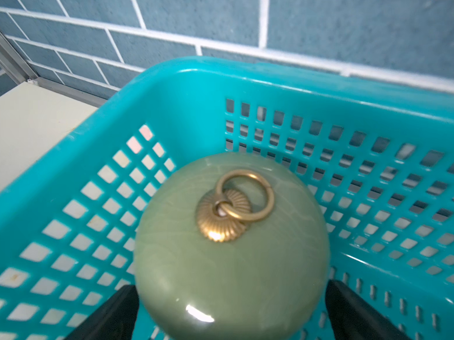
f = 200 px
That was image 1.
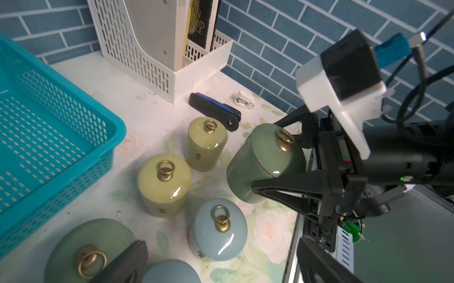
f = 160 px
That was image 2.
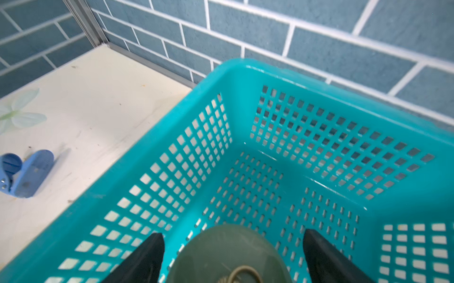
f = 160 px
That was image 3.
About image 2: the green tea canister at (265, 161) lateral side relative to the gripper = right
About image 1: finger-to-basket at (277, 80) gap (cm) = 10
